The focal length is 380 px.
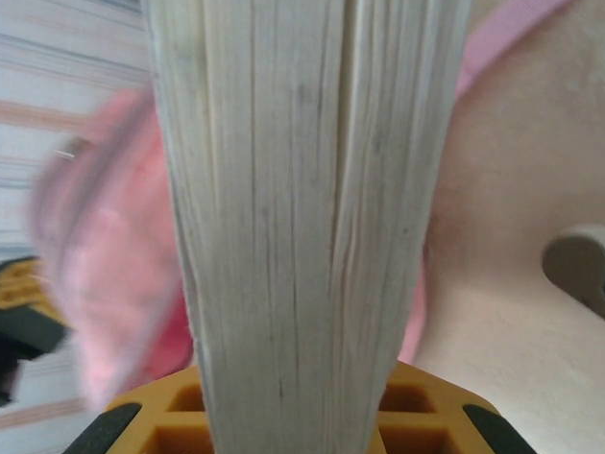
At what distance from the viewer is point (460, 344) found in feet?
0.785

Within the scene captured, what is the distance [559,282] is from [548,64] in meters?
0.116

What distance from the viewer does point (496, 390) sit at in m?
0.220

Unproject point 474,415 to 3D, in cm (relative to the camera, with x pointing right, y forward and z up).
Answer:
(2.8, 6.1, -3.0)

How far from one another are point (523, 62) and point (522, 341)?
0.510 feet

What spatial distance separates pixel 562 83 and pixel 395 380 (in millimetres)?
200

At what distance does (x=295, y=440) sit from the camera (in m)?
0.058

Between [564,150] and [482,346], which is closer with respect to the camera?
[564,150]

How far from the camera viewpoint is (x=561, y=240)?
0.173 m

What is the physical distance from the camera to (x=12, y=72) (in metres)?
0.581

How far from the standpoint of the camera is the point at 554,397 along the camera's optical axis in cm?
19.6

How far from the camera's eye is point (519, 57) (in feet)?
0.699

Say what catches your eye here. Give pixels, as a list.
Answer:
- blurred bag (110, 266)

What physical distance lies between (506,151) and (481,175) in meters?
0.019

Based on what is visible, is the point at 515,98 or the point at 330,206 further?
the point at 515,98

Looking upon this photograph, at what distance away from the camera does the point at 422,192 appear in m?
0.056

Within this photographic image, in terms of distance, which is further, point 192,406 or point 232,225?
point 192,406

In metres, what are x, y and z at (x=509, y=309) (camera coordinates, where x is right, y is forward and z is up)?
(0.118, 0.215, -0.047)
